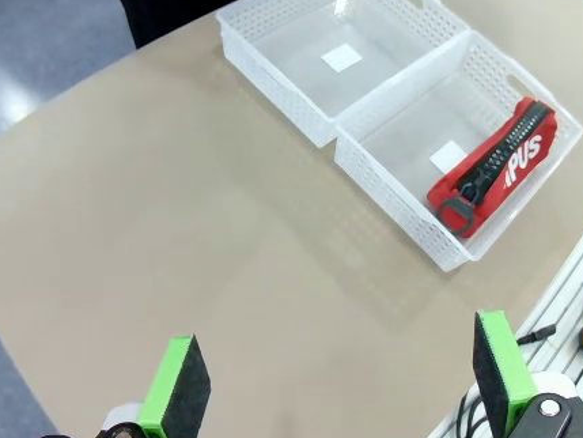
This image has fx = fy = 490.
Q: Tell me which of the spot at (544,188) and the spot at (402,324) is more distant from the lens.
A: spot at (544,188)
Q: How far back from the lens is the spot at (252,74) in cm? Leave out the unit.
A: 60.7
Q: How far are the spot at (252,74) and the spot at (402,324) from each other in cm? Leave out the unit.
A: 35.5
